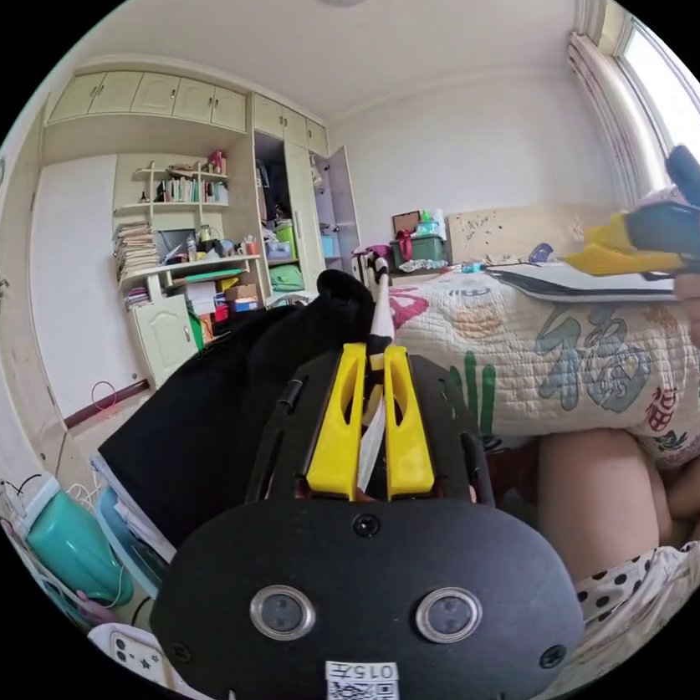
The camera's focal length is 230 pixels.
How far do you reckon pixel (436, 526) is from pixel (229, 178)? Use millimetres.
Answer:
approx 4715 mm
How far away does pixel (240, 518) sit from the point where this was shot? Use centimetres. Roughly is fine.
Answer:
5 cm.
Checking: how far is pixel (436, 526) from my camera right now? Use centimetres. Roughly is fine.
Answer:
Its depth is about 5 cm.
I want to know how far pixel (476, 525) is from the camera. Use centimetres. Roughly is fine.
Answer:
Approximately 4 cm.
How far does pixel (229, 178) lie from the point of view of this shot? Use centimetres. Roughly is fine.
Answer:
Approximately 308 cm.
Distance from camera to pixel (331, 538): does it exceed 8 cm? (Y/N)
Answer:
N
